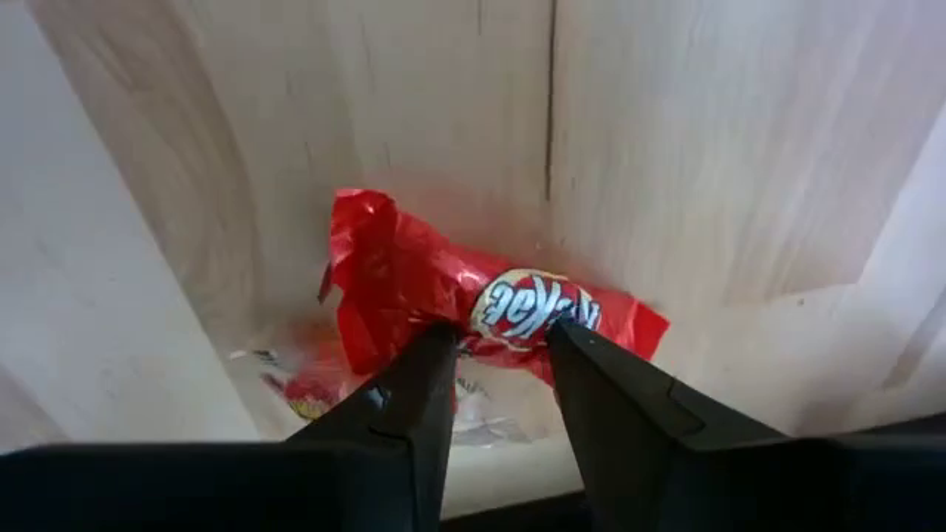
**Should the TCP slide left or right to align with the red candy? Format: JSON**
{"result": "left"}

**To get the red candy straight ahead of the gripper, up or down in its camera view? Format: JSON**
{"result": "up"}

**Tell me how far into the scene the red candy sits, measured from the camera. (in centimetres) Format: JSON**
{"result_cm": 9.7}

